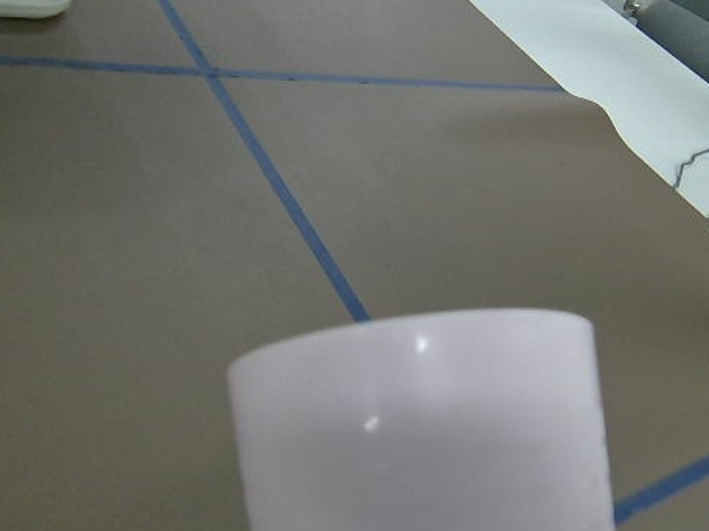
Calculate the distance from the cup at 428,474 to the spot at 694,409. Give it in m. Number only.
0.383
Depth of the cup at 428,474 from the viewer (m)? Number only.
0.110
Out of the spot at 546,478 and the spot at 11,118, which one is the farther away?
spot at 11,118
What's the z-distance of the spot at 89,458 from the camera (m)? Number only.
0.286
